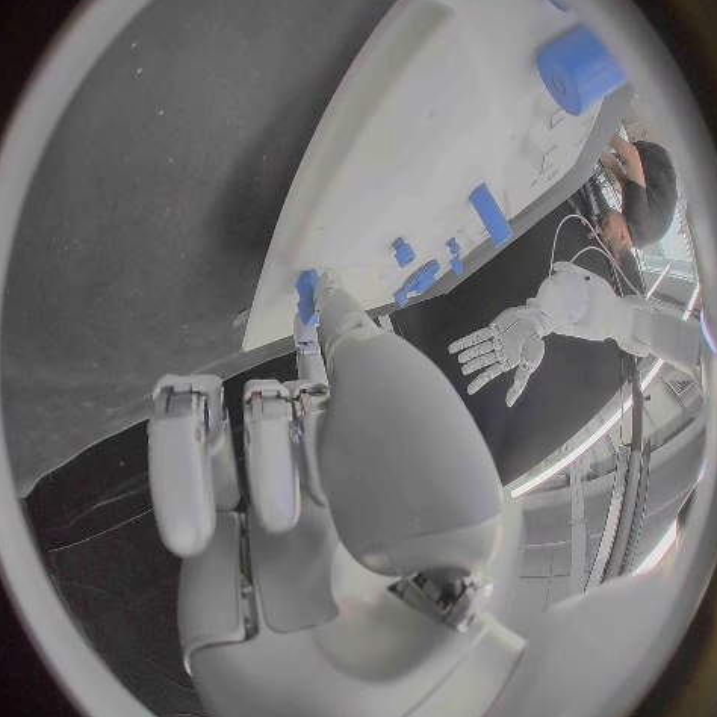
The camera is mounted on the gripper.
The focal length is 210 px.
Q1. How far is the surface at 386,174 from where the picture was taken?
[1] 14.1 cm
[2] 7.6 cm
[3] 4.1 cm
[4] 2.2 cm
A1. 2

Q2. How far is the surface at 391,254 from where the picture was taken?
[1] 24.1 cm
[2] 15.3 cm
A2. 2

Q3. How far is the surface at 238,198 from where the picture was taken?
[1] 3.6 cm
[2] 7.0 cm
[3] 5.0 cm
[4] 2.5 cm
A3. 2

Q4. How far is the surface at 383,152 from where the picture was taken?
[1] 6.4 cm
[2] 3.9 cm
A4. 1

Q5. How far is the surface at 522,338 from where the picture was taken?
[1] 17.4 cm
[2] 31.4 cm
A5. 2

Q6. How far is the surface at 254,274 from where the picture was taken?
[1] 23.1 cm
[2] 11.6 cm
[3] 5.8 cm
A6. 2

